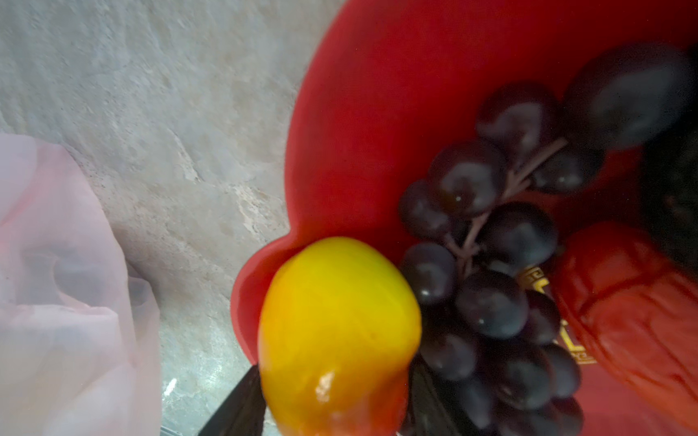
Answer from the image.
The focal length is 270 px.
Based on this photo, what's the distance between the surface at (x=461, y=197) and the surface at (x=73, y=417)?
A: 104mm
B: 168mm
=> B
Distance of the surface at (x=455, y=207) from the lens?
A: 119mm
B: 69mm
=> B
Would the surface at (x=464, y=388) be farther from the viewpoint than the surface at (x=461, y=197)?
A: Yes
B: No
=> A
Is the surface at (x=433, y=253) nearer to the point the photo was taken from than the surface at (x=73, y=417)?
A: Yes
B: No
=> A
